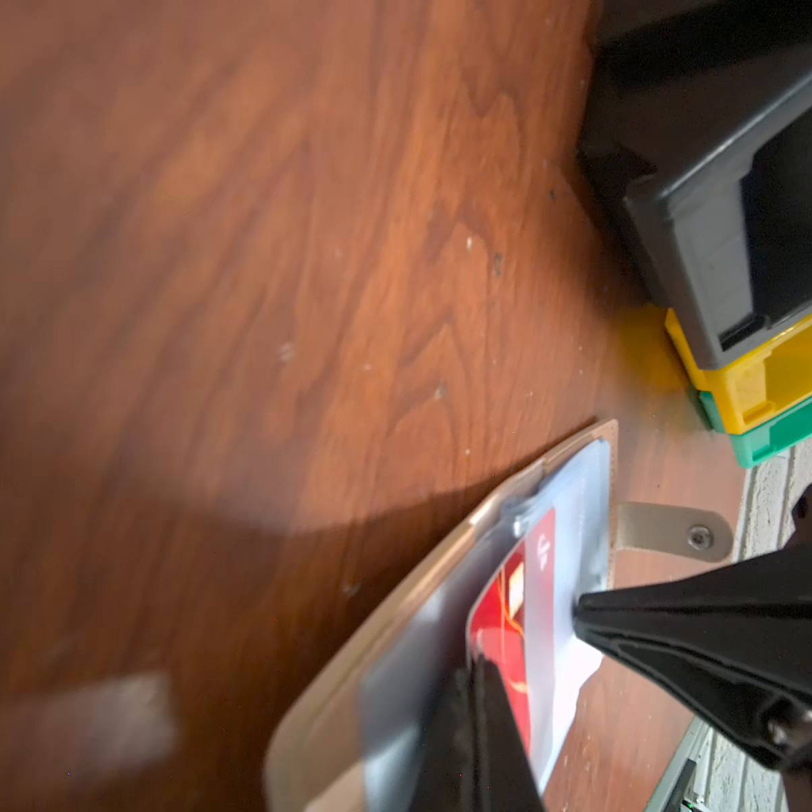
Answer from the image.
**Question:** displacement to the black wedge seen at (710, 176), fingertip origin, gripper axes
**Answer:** Approximately 0.059 m right, 0.088 m up and 0.062 m forward.

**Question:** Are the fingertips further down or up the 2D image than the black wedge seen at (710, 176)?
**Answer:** In the 2D image, the fingertips appear further down.

